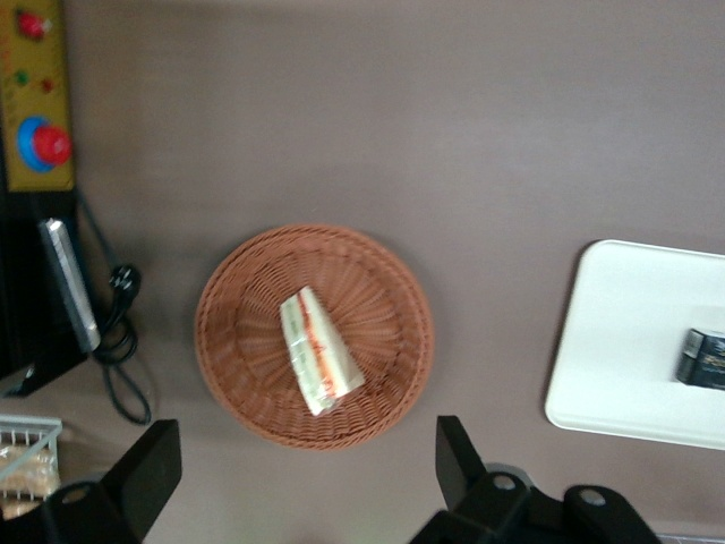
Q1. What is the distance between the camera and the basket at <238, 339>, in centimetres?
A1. Around 58.0 cm.

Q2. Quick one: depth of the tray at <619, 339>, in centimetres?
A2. About 58.0 cm.

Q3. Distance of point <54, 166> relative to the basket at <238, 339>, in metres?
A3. That's roughly 0.293 m.

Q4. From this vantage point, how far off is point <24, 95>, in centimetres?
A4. The camera is 46.1 cm from point <24, 95>.

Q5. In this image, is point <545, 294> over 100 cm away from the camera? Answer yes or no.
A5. no

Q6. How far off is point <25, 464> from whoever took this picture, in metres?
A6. Maybe 0.617 m.

